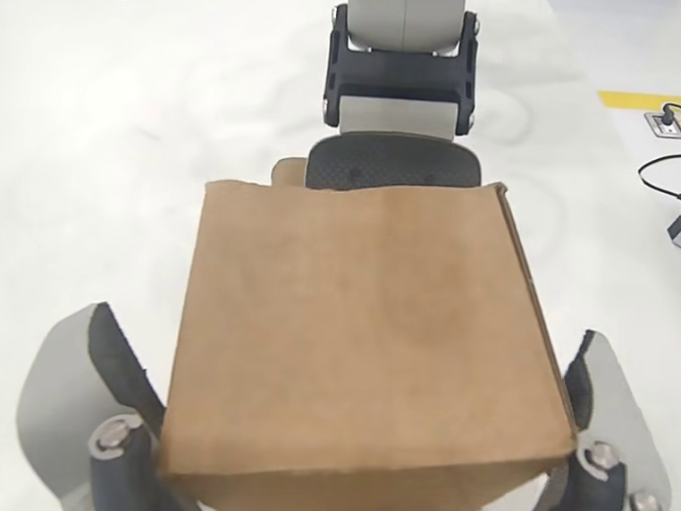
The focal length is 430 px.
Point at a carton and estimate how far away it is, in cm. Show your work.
Pixel: (364, 338)
Endpoints: (175, 352), (555, 360)
Apparent size = √((555 - 175)² + (360 - 352)²) = 380 px
True size ≈ 8.4 cm
Depth = focal length × true size / apparent size = 430 × 8.4 / 380 = 9.5 cm
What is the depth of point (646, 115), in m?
1.331
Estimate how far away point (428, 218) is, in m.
0.118
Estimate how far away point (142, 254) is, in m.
0.207
